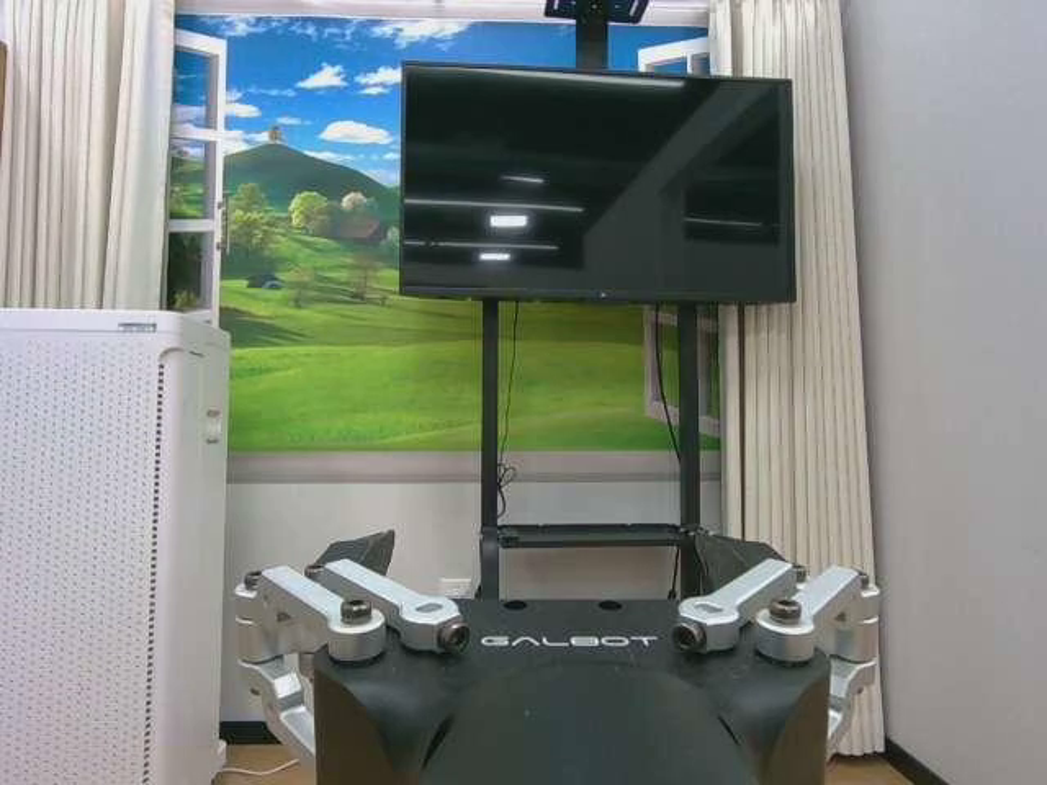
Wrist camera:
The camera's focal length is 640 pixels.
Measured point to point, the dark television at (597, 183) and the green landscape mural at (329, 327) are 79.6 cm apart.
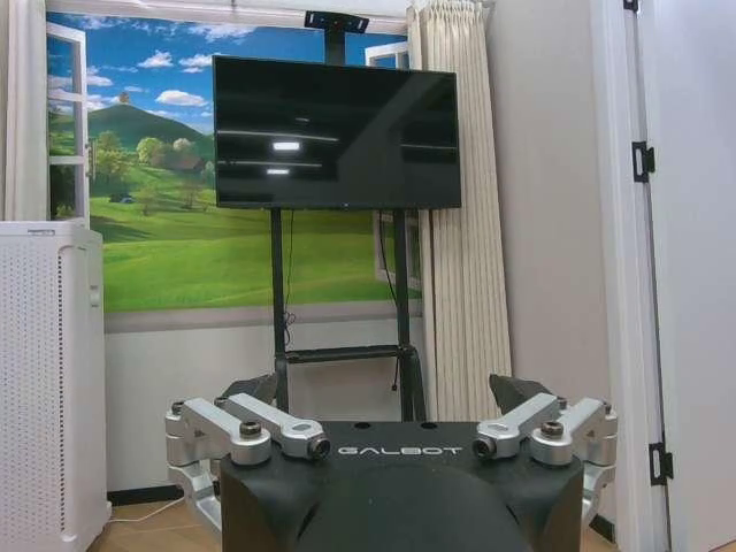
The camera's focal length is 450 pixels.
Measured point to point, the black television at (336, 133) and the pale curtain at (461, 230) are 66.0 cm apart.
